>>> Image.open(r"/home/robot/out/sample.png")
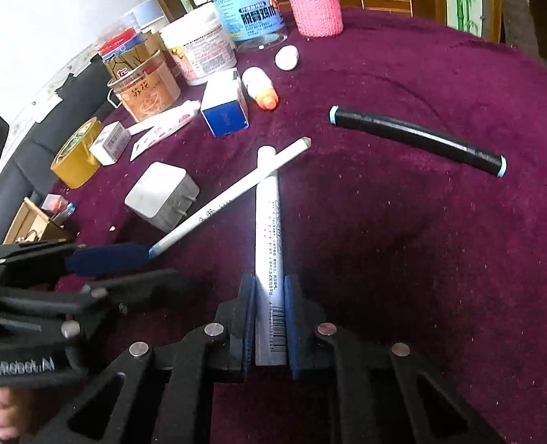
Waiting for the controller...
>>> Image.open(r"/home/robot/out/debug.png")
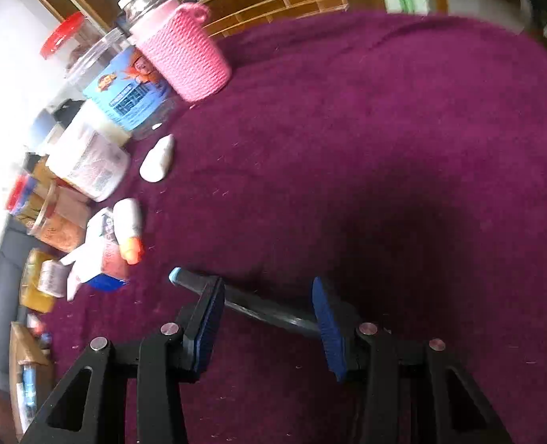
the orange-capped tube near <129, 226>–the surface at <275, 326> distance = 16.4cm
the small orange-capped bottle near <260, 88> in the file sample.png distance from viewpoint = 21.0cm
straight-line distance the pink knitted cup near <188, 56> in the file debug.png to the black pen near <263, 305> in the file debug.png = 27.7cm
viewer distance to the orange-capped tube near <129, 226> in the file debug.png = 20.2cm
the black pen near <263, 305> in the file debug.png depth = 13.1cm
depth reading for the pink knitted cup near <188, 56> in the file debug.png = 22.6cm
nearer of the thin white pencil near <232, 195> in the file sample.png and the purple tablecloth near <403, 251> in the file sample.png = The purple tablecloth
